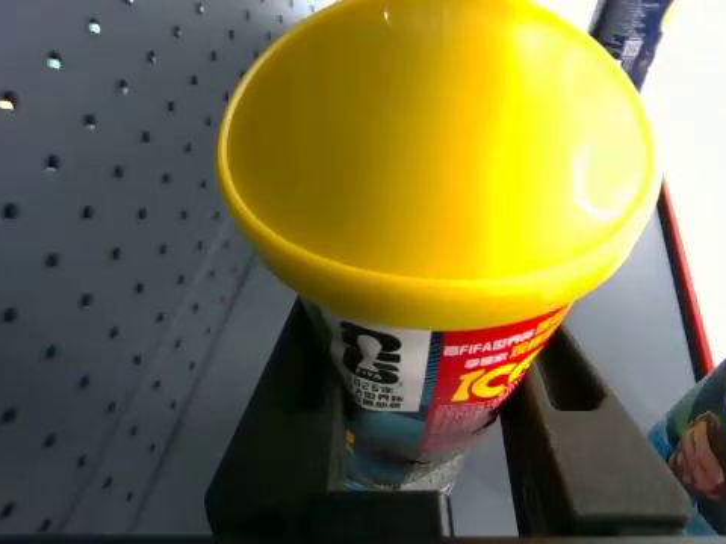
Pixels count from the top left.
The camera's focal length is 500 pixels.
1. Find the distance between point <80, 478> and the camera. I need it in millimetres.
217
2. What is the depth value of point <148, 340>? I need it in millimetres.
251
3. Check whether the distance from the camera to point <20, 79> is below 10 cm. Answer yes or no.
No
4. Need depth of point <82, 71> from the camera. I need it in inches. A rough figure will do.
7
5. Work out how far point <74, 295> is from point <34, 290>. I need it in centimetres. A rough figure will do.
2
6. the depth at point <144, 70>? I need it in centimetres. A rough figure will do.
21
